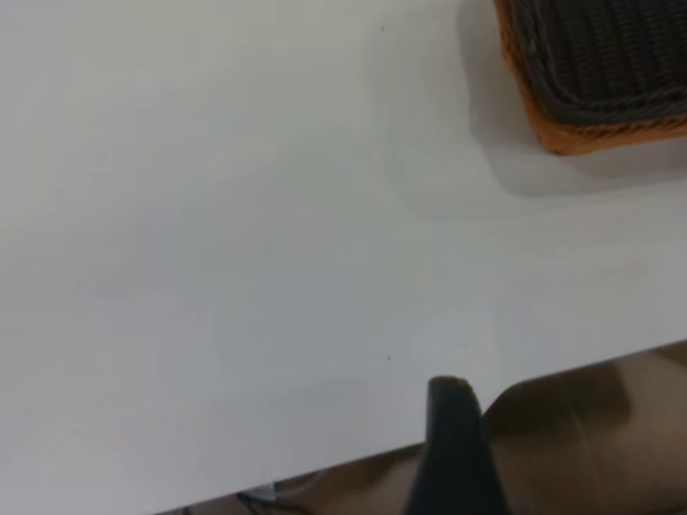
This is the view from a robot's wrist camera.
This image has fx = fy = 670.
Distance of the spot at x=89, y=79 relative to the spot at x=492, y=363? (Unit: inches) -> approx 16.9 in
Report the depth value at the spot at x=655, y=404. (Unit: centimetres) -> It's roughly 120.4 cm from the lens.
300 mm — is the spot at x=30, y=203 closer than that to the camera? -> No.
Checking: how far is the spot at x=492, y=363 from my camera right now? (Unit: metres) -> It's about 0.521 m away.
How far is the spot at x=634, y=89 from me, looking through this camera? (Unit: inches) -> The depth is 21.5 in.
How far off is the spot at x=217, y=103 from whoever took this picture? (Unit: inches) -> It's about 23.6 in away.
